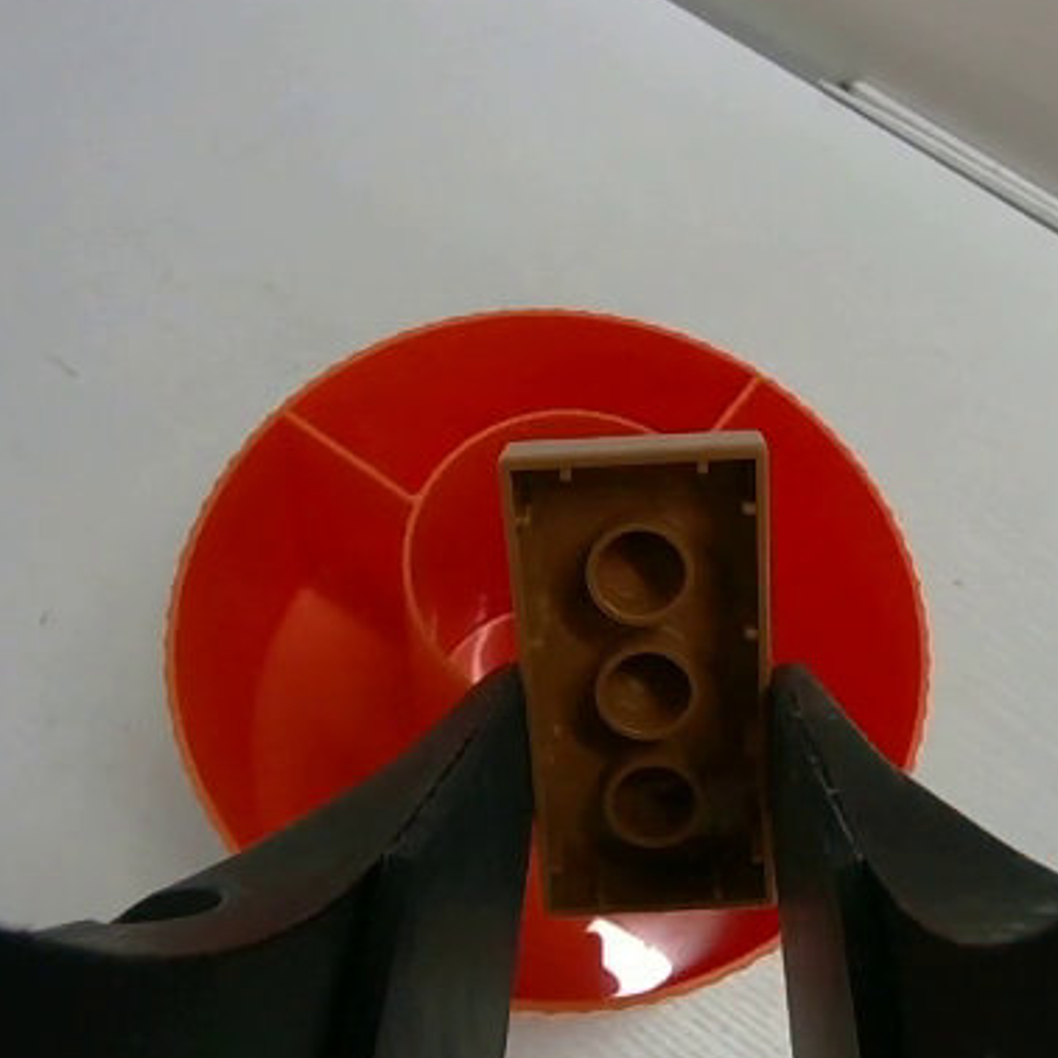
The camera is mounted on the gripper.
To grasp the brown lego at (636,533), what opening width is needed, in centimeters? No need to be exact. My estimate is 3cm.
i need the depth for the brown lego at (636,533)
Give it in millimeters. The depth is 139mm.
